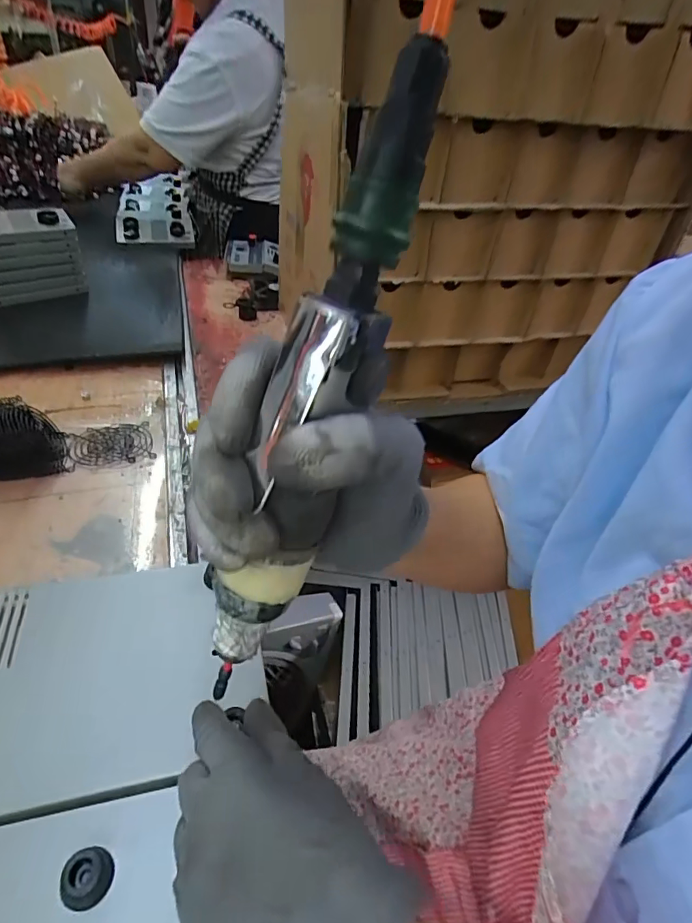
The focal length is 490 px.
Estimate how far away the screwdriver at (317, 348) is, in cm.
18.5
